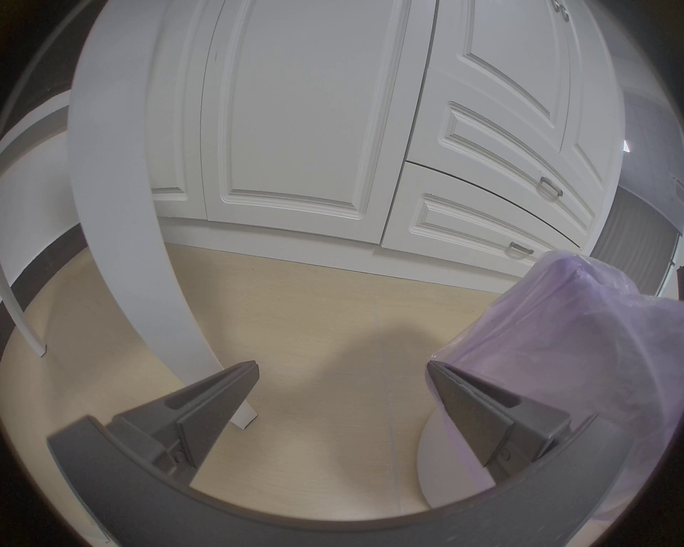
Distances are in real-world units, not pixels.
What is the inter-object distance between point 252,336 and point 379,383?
200 millimetres

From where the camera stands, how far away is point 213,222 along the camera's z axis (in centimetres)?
37.7

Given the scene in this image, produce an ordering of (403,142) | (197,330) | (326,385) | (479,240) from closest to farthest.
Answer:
(197,330) < (326,385) < (403,142) < (479,240)

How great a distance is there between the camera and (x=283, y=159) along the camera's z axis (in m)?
0.297

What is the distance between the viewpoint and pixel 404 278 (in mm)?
461

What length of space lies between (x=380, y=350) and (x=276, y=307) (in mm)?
193

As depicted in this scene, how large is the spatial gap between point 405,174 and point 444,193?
0.093m

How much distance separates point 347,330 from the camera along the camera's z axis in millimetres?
303

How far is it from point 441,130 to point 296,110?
25.8cm

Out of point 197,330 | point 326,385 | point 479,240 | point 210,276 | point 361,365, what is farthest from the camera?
point 479,240

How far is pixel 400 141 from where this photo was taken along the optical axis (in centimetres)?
27.4

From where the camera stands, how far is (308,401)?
20.0 centimetres

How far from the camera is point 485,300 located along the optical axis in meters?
0.448

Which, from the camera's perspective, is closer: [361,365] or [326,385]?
[326,385]

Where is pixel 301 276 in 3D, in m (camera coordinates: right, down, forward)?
(-0.089, 0.006, 0.401)

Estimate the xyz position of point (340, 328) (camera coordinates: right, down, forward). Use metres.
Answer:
(-0.002, 0.091, 0.306)

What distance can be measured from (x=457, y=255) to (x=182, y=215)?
2.234ft

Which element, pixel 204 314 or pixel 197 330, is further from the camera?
pixel 204 314

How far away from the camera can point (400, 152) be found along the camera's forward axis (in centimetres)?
28.6

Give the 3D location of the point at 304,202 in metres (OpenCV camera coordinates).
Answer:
(-0.074, -0.142, 0.349)

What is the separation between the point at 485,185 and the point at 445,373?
41.4cm

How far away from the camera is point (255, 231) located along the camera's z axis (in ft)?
1.283

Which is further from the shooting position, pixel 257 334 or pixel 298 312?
pixel 298 312
